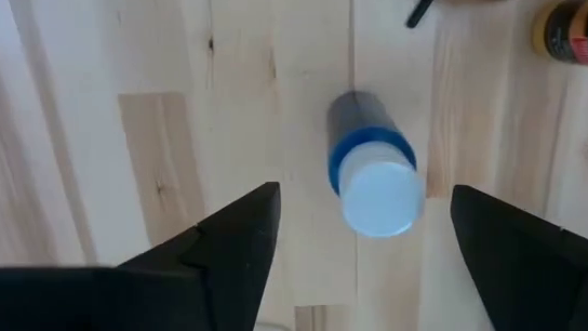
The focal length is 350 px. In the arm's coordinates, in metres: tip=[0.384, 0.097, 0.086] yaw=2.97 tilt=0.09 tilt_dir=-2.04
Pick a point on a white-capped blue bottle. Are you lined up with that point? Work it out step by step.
White-capped blue bottle: at (378, 185)
Going straight down, the gripper lands at: (367, 197)
Error right in the image ≈ 0.003 m
Error up in the image ≈ 0.005 m
Image right, in the arm's axes = (cos(yaw), sin(yaw)) = (cos(2.97), sin(2.97)) = (-0.985, 0.171)
Image up, in the arm's axes = (-sin(yaw), cos(yaw)) = (-0.171, -0.985)
Move = error right × image right + error up × image up = 0.003 × (-0.985, 0.171) + 0.005 × (-0.171, -0.985) = (-0.004, -0.004) m
Target = tip + move = (0.384, 0.097) + (-0.004, -0.004) = (0.380, 0.093) m
Distance to move = √((-0.004)² + (-0.004)²) = 0.006 m
Lined up (within 0.02 m)? 0.006 < 0.02, so yes
